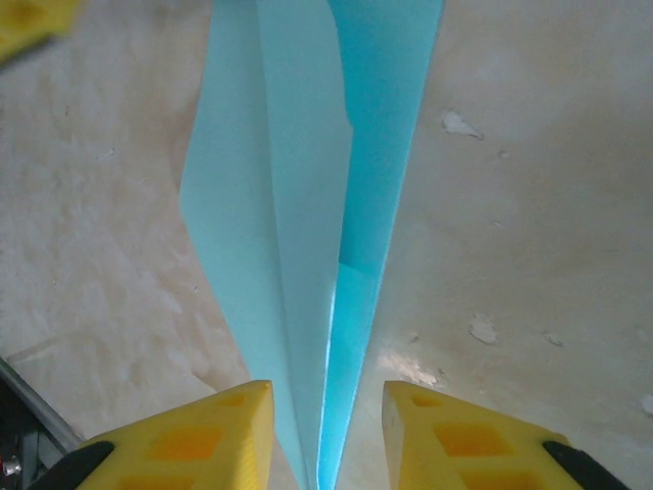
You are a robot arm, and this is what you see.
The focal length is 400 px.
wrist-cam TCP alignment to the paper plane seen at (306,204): 1cm left, then 3cm up
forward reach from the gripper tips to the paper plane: 6cm
